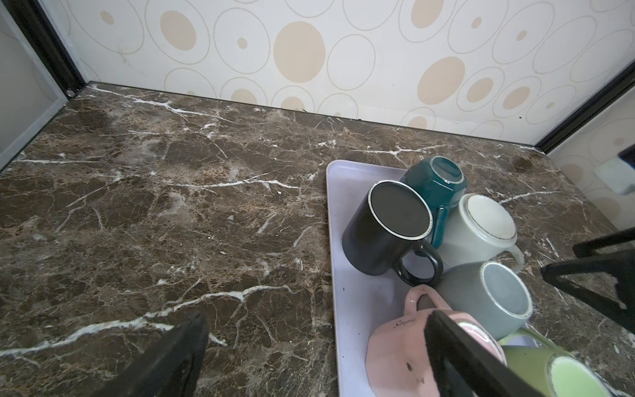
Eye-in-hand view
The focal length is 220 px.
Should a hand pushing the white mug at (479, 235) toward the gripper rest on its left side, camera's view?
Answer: no
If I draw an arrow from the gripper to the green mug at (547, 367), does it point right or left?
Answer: right
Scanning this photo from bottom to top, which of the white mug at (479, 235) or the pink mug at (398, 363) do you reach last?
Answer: the white mug
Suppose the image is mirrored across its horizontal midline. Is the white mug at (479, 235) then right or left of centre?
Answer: right
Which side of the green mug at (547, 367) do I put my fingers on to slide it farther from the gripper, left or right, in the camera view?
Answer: left
